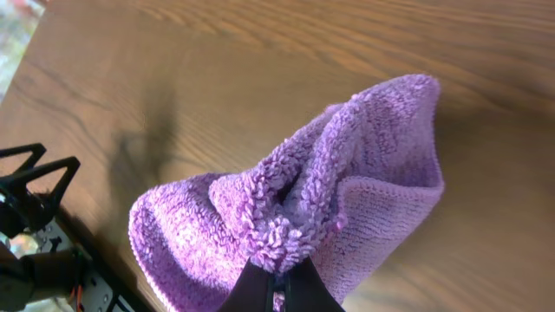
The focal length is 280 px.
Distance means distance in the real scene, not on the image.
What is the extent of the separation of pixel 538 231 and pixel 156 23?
1.854 ft

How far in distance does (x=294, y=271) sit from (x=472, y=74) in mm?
284

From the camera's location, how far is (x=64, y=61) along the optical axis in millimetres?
596

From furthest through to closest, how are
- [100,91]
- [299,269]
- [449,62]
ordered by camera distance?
[100,91]
[449,62]
[299,269]

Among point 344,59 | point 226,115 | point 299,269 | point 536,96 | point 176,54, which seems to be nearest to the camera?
point 299,269

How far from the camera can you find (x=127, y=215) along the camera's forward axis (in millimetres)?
426

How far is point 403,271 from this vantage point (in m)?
0.258

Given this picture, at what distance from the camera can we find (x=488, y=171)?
24.4 centimetres

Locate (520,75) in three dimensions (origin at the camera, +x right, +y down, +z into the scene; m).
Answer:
(0.217, -0.070, 0.246)

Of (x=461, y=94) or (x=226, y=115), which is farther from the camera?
(x=226, y=115)

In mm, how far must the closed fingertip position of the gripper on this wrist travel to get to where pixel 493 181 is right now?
240

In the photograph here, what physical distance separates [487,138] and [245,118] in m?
0.257

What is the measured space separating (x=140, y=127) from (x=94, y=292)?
0.246m

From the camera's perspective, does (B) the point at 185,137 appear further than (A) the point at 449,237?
Yes

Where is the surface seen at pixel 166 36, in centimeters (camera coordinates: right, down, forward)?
(-18.0, -19.5, 46.2)

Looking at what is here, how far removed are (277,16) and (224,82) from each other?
11.4cm

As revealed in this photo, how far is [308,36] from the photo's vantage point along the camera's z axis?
1.136 ft

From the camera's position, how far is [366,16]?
1.046 ft

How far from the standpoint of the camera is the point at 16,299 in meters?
0.335

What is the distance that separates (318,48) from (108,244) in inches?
16.58

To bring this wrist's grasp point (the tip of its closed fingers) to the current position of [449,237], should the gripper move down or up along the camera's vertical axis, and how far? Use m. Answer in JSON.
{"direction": "down", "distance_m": 0.038}

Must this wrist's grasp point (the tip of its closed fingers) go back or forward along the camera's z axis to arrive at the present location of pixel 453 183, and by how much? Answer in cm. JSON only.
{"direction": "forward", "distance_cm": 15.9}

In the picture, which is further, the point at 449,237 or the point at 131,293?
the point at 131,293

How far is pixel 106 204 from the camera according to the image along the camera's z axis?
1.485 feet

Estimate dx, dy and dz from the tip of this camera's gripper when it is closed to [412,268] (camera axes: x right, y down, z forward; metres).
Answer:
(0.126, 0.069, 0.161)

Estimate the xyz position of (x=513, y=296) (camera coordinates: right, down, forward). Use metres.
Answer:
(0.190, 0.113, 0.222)

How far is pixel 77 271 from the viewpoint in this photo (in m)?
0.407
